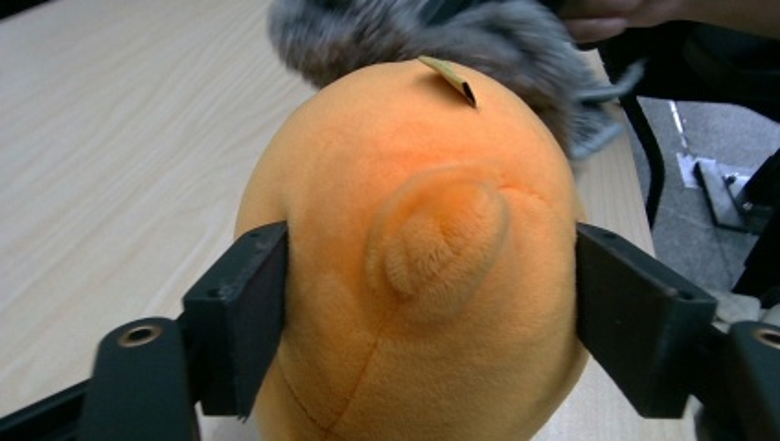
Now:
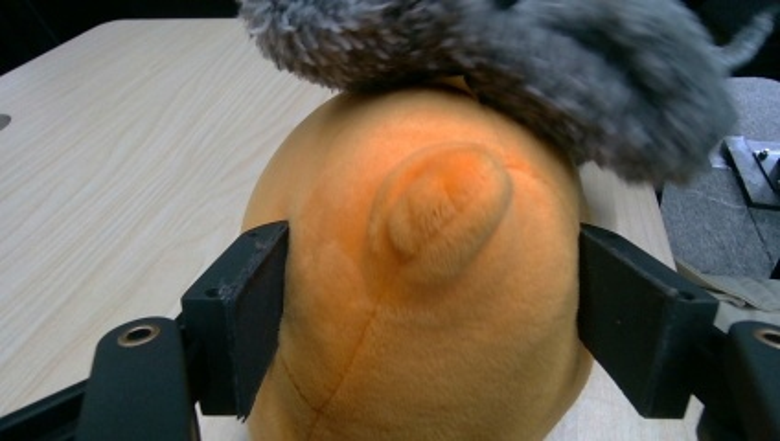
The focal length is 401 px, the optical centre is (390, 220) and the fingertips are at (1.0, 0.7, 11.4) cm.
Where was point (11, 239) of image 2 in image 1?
[1, 195]
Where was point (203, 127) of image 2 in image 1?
[205, 100]
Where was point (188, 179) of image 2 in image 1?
[189, 149]
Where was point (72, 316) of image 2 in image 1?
[68, 276]
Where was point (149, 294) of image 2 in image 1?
[149, 259]
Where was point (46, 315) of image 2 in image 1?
[40, 272]
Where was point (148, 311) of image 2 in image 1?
[147, 277]
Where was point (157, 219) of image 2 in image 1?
[157, 186]
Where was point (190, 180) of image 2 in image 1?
[191, 151]
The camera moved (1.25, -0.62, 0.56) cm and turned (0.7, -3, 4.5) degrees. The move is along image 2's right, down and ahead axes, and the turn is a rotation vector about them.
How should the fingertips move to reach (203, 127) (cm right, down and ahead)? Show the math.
In image 1: (205, 100)
Lens distortion: small
Without the rotation = (205, 100) rotated by (-0.7, 3, -4.5) degrees = (222, 122)
Parallax in x = 222 − 203 = 19 px
Pixels from centre = 222 − 390 = -168 px
Depth = (focal length × move right − pixels from centre × move ahead) ÷ parallax = (401 × 1.25 − (-168) × 0.56) ÷ 19 = (501.25 − (-94.08)) ÷ 19 = 595.33 ÷ 19 = 31.3 cm
Right of the camera = (x − centre x) × depth ÷ focal length = (203 − 390) × 31.3 ÷ 401 = -14.6 cm
Down from the camera = (y − centre y) × depth ÷ focal length = (127 − 220) × 31.3 ÷ 401 = -7.3 cm
From the fingertips = (right, down, depth) − fingertips = (-14.6, -7.3, 31.3) − (1.0, 0.7, 11.4) = (-15.6, -8.0, 19.9) cm
Between the fingers? no
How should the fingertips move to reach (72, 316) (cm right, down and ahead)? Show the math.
In image 1: (68, 276)
Lens distortion: small
Without the rotation = (68, 276) rotated by (-0.7, 3, -4.5) degrees = (106, 302)
Parallax in x = 106 − 72 = 34 px
Pixels from centre = 106 − 390 = -284 px
Depth = (focal length × move right − pixels from centre × move ahead) ÷ parallax = (401 × 1.25 − (-284) × 0.56) ÷ 34 = (501.25 − (-159.04)) ÷ 34 = 660.29 ÷ 34 = 19.4 cm
Right of the camera ≈ -15.6 cm
Down from the camera ≈ 4.7 cm
From the fingertips = (right, down, depth) − fingertips = (-15.6, 4.7, 19.4) − (1.0, 0.7, 11.4) = (-16.6, 4.0, 8.0) cm
Between the fingers? no
